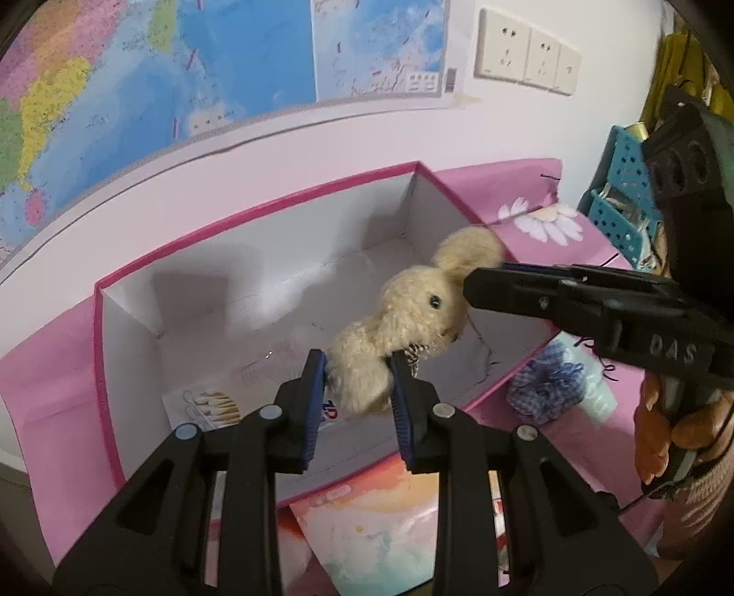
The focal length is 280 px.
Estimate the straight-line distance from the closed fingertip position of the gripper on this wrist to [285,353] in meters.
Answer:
0.102

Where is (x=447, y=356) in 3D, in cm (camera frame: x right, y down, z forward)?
(7.5, 5.7, 21.9)

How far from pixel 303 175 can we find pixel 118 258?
7.94 inches

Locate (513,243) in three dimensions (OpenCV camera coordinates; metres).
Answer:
(0.196, -0.055, 0.311)

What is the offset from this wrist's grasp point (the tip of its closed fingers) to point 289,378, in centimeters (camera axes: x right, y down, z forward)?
(-4.8, 3.1, 6.3)

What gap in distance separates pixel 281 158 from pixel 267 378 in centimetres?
18.1

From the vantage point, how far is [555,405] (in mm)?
177

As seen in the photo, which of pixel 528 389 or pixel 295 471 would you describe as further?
pixel 528 389

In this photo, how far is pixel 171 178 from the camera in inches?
7.20

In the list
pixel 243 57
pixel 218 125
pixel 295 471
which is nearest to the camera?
pixel 295 471

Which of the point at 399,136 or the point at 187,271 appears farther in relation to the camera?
the point at 399,136

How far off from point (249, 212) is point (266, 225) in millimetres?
18

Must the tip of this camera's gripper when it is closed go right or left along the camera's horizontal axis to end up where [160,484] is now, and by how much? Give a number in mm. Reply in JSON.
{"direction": "left", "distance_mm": 48}

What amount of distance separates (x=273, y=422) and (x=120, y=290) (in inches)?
7.16

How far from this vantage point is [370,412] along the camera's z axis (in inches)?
4.13

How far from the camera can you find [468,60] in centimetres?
20.2

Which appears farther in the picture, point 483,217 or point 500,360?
point 483,217

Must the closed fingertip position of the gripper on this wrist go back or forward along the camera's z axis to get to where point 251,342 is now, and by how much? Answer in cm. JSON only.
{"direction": "forward", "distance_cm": 9.0}

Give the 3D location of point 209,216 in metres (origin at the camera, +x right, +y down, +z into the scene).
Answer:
(-0.134, -0.065, 0.228)

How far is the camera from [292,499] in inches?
3.69

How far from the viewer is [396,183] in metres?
0.226

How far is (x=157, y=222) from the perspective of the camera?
20.2 cm

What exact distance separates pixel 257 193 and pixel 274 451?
22.5 cm

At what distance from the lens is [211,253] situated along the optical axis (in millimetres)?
188

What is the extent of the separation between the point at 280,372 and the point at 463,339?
0.502 ft

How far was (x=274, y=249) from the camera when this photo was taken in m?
0.218

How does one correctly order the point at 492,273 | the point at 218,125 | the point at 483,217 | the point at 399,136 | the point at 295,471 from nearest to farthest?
the point at 295,471 < the point at 492,273 < the point at 218,125 < the point at 399,136 < the point at 483,217
